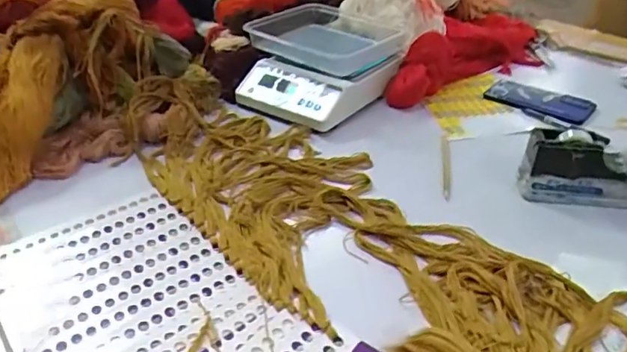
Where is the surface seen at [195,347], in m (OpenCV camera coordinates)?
(-0.107, 0.155, 0.468)

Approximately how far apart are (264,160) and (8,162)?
1.087ft

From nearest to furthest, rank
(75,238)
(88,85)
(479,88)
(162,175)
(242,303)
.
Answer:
(242,303), (75,238), (162,175), (88,85), (479,88)

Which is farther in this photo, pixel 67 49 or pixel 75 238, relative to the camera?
pixel 67 49

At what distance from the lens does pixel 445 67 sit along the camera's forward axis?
0.861 meters

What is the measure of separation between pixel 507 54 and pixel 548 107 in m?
0.191

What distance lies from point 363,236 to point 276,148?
22.4cm

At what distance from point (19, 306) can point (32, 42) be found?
1.350 feet

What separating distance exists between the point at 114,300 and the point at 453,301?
0.339 meters

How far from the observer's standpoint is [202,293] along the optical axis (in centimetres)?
52.6

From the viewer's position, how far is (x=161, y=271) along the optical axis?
55.1cm

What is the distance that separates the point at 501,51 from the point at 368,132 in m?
0.358

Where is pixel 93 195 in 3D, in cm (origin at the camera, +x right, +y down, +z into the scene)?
(-28.7, 2.6, 68.3)

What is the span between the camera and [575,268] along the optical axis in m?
0.536

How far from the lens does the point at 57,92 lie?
2.546 ft

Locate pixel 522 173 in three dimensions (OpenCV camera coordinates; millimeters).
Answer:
(260, -3, 632)

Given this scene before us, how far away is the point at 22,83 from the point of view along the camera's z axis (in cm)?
71.9

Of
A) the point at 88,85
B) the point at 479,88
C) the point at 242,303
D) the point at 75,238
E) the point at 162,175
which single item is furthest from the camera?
the point at 479,88

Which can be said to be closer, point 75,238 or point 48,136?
point 75,238

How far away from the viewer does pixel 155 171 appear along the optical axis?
70.9 cm

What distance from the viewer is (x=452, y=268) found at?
526 millimetres

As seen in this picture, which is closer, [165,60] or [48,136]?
[48,136]

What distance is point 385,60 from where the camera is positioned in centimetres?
83.2
